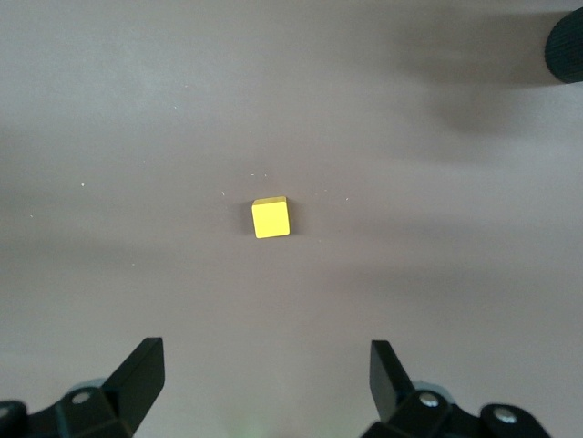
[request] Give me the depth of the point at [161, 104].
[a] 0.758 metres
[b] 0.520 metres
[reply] [b]
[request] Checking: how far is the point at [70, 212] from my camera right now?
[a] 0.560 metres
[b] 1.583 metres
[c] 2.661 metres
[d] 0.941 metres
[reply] [a]
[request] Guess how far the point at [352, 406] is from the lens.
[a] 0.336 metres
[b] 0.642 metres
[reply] [b]
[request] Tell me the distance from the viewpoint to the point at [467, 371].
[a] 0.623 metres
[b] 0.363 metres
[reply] [a]
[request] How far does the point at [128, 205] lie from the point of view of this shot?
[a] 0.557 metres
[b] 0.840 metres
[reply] [a]
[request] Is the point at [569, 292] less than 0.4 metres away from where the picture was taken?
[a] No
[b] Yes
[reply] [a]
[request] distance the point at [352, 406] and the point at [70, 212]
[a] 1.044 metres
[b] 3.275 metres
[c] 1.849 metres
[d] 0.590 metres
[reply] [d]
